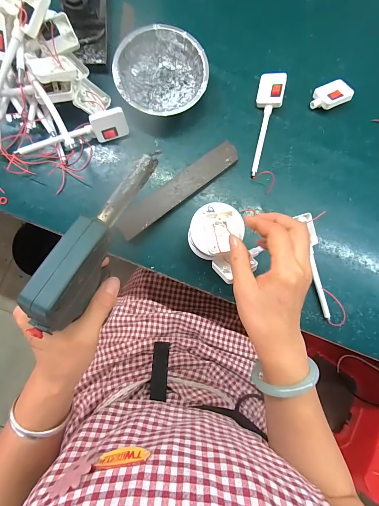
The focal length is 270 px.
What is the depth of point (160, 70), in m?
0.361
